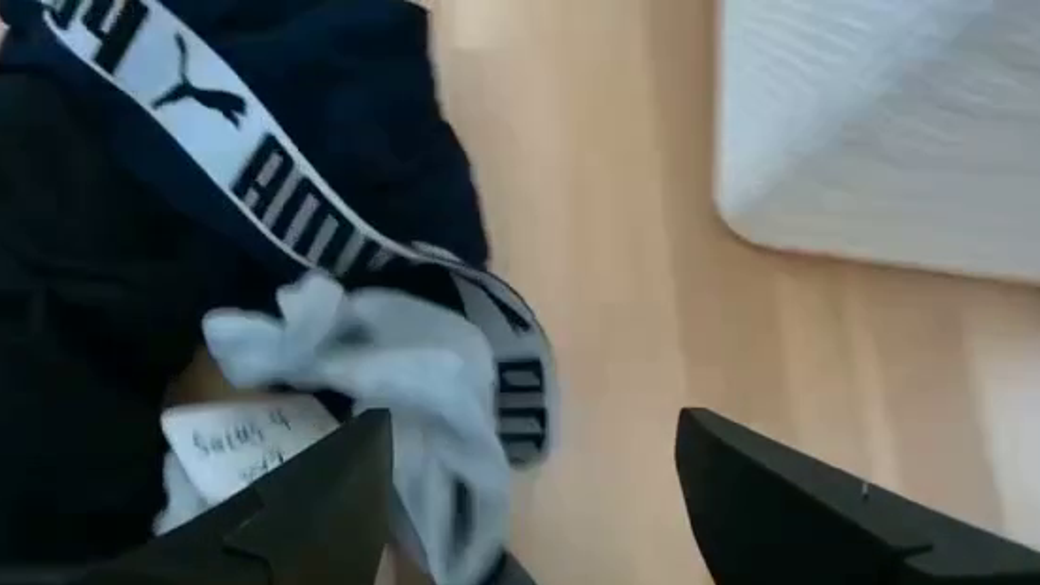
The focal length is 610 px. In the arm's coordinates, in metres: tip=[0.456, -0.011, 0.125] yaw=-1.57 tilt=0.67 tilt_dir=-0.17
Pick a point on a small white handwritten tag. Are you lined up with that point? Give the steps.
Small white handwritten tag: pixel (244, 444)
Spot straight below the gripper: (491, 472)
Error right in the image ≈ -0.069 m
Error up in the image ≈ 0.008 m
Image right, in the arm's axes = (cos(yaw), sin(yaw)) = (cos(-1.57), sin(-1.57)) = (0.001, -1.000)
Image up, in the arm's axes = (-sin(yaw), cos(yaw)) = (1.000, 0.001)
Move = error right × image right + error up × image up = -0.069 × (0.001, -1.000) + 0.008 × (1.000, 0.001) = (0.008, 0.069) m
Target = tip + move = (0.456, -0.011) + (0.008, 0.069) = (0.464, 0.058) m
Length of the move = √(0.008² + 0.069²) = 0.069 m
Lined up (within 0.02 m)? 0.069 ≥ 0.02, so no
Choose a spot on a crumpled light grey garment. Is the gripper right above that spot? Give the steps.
Crumpled light grey garment: pixel (395, 385)
Spot straight below the gripper: (491, 472)
Error right in the image ≈ -0.027 m
Error up in the image ≈ 0.021 m
Image right, in the arm's axes = (cos(yaw), sin(yaw)) = (cos(-1.57), sin(-1.57)) = (0.001, -1.000)
Image up, in the arm's axes = (-sin(yaw), cos(yaw)) = (1.000, 0.001)
Move = error right × image right + error up × image up = -0.027 × (0.001, -1.000) + 0.021 × (1.000, 0.001) = (0.021, 0.027) m
Target = tip + move = (0.456, -0.011) + (0.021, 0.027) = (0.477, 0.016) m
Length of the move = √(0.021² + 0.027²) = 0.034 m
Lined up (within 0.02 m)? 0.034 ≥ 0.02, so no
